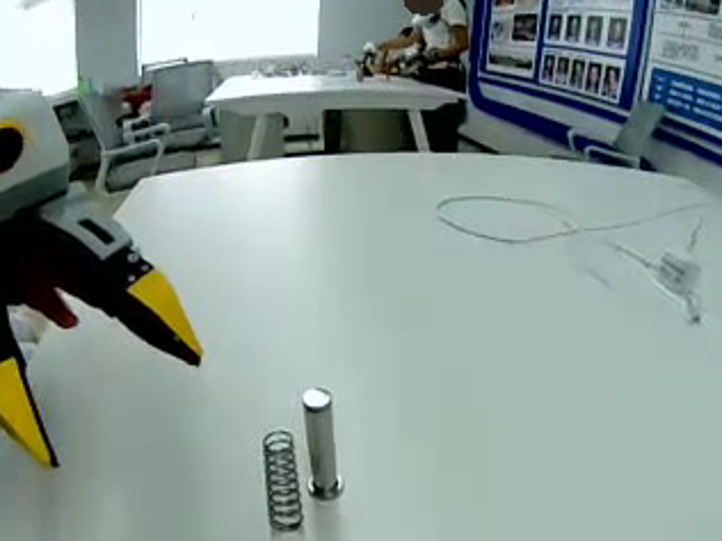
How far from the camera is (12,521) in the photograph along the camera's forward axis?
0.18 metres

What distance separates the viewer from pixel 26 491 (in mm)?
199

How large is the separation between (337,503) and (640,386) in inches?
8.61

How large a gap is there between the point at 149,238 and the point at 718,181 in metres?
2.48

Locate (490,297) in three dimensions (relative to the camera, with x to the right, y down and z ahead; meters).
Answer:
(0.104, 0.020, 0.382)

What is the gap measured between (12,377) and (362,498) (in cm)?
16.5

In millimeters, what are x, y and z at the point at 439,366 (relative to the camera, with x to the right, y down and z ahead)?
(50, 60, 298)

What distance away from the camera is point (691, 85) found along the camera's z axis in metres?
1.99

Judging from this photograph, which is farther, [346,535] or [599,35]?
[599,35]

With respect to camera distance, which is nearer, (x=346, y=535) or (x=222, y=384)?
(x=346, y=535)

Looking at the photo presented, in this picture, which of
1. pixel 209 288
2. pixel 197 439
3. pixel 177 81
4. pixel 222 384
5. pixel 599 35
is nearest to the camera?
pixel 197 439

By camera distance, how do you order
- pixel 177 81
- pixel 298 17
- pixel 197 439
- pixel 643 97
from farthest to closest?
pixel 298 17
pixel 177 81
pixel 643 97
pixel 197 439

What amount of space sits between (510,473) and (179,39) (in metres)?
4.61

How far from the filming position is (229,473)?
219mm

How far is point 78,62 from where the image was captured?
3.68 metres

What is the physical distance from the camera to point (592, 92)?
2814 millimetres

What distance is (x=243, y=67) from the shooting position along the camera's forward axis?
4.05m

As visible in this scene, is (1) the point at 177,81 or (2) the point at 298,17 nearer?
(1) the point at 177,81

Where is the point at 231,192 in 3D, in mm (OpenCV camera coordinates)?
(-173, -110, 636)

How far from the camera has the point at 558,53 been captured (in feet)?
10.18

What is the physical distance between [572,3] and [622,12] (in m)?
0.54

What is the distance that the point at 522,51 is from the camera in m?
3.57

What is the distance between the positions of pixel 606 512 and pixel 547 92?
145.55 inches
